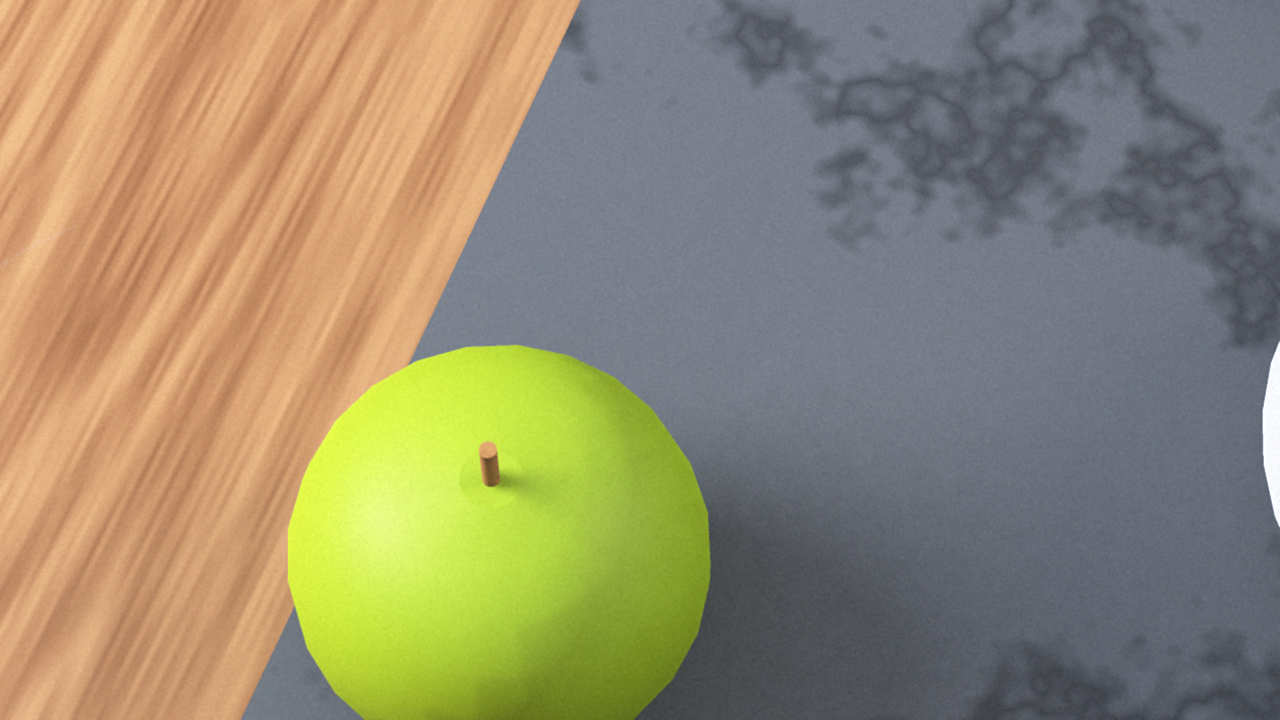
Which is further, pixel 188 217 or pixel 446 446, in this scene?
pixel 188 217

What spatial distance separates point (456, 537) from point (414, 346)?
81 millimetres

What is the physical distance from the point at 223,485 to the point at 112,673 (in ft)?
0.115

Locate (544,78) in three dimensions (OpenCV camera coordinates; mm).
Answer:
(-16, -47, 549)

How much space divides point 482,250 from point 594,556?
0.309 ft

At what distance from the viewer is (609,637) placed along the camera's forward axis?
457mm

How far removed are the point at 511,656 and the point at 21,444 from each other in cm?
10.9

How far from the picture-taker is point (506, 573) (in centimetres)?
45.2

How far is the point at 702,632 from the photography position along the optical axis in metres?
0.507

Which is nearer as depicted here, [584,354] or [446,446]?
[446,446]

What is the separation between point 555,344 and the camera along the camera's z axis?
528 millimetres

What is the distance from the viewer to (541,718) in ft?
1.511

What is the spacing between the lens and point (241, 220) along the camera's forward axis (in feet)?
1.767

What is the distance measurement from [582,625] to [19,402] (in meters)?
0.118

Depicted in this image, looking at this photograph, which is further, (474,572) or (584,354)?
(584,354)

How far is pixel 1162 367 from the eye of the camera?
52.6 centimetres

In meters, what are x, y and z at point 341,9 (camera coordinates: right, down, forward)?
(-0.051, -0.059, 0.556)

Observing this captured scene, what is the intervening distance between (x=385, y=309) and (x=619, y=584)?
0.093 metres

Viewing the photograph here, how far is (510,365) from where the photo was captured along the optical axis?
0.470 m

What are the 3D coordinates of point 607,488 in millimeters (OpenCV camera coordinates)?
(-5, 18, 459)

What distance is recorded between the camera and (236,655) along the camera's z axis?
506mm
